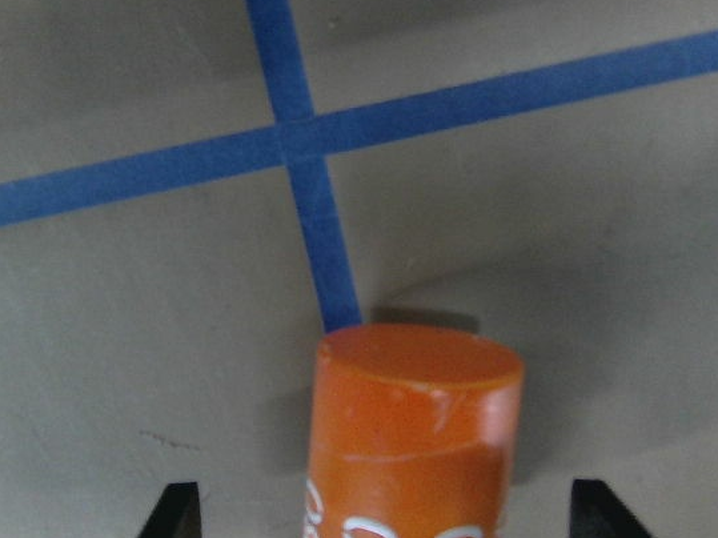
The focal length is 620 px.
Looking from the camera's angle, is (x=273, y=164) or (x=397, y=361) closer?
(x=397, y=361)

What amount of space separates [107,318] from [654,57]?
0.153 metres

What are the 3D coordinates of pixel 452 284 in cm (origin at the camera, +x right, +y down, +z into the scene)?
(2.4, 0.4, 16.1)

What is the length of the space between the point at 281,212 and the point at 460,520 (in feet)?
0.268

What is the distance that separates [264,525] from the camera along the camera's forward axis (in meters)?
0.169

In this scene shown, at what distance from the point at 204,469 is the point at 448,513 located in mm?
73

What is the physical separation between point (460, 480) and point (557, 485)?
2.55 inches

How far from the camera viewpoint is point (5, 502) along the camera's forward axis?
162 mm

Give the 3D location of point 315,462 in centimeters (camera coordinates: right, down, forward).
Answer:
(-1.0, 4.3, 13.5)

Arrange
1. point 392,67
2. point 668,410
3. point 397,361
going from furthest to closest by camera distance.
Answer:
point 668,410 → point 392,67 → point 397,361

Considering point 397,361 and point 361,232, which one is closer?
point 397,361

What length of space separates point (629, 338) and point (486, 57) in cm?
8.3

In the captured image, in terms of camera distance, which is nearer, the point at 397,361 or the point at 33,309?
the point at 397,361

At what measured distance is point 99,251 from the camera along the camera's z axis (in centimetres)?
15.3

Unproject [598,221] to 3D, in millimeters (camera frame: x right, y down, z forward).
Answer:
(62, -12, 161)

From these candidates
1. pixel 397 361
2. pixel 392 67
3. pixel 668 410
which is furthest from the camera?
pixel 668 410

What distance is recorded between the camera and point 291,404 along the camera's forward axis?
6.44 inches

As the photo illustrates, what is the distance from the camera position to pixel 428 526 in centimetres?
12.3

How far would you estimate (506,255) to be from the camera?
0.528 ft

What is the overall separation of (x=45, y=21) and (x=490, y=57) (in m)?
0.107

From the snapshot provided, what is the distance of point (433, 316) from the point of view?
0.162m

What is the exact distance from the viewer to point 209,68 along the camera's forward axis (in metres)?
0.147

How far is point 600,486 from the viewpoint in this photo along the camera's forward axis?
0.142 meters
